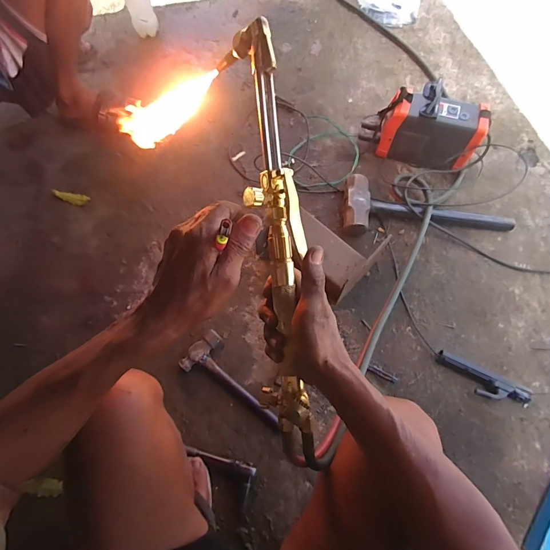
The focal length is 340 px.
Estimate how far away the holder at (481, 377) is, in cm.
73.0
